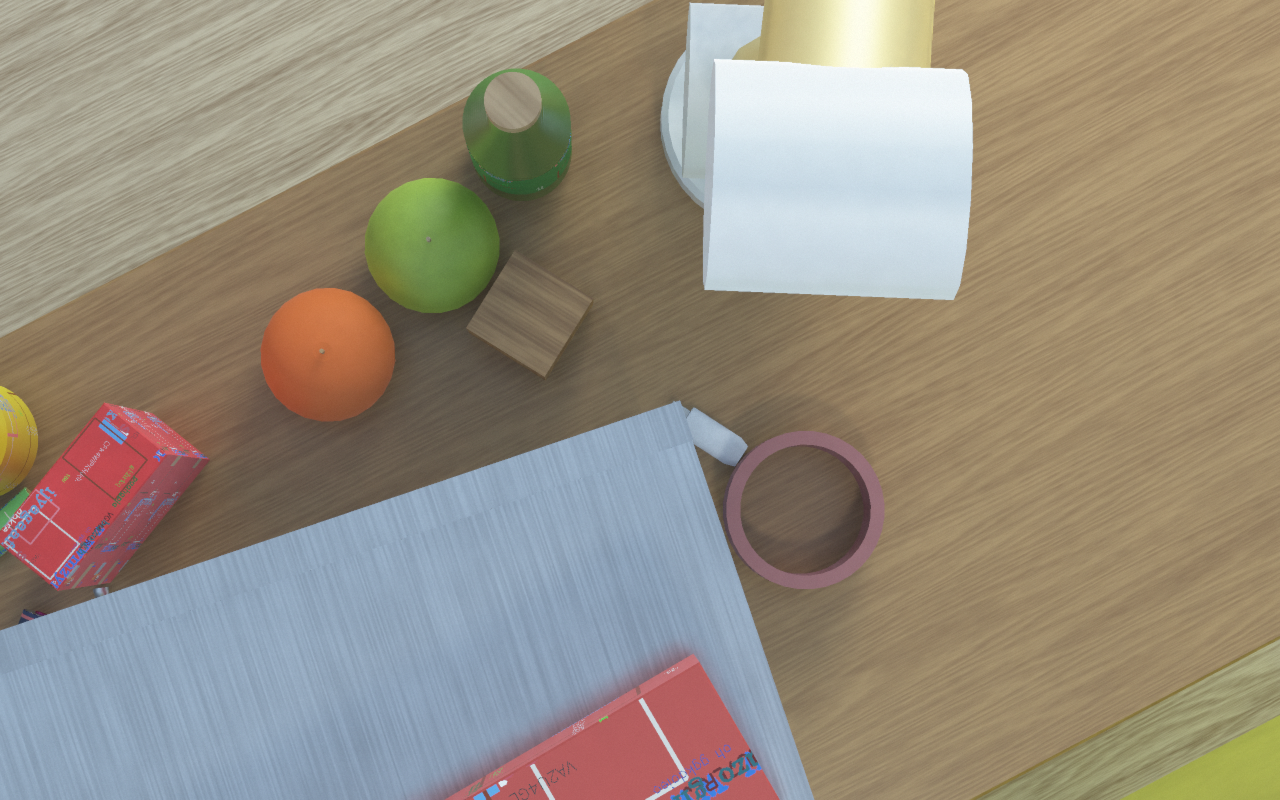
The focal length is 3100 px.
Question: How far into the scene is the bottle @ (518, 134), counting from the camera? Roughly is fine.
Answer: 165 centimetres.

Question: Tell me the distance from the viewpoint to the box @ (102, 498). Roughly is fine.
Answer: 165 centimetres.

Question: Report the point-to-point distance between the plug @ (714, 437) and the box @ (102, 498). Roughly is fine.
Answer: 38 centimetres.

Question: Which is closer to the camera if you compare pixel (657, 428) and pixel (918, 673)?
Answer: Pixel (657, 428).

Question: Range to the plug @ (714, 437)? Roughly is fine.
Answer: 184 centimetres.

